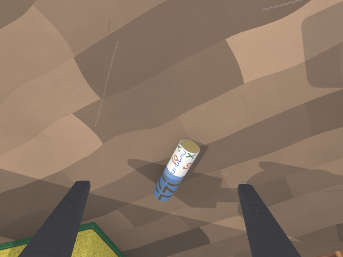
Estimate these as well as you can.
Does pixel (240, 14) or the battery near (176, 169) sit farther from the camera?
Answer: Looks like the battery near (176, 169).
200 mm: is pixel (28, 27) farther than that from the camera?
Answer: No
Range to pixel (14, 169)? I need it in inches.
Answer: The depth is 6.8 in.
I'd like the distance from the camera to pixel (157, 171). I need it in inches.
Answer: It's roughly 6.9 in from the lens.
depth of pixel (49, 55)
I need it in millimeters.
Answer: Estimated at 127 mm.
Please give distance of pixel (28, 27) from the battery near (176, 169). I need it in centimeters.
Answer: That's roughly 11.4 cm.
